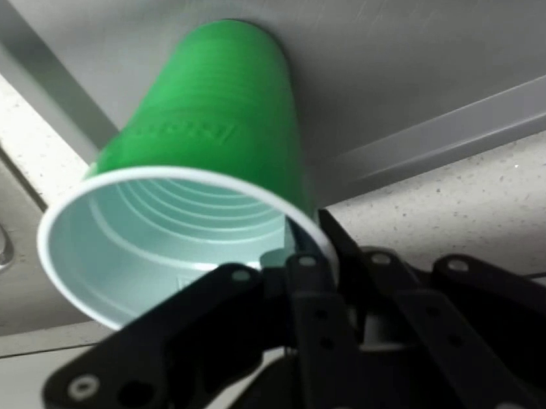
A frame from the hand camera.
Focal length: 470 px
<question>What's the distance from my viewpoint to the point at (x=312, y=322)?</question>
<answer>94mm</answer>
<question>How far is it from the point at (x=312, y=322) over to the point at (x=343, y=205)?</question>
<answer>210mm</answer>
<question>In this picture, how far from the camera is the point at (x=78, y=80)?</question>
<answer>226mm</answer>
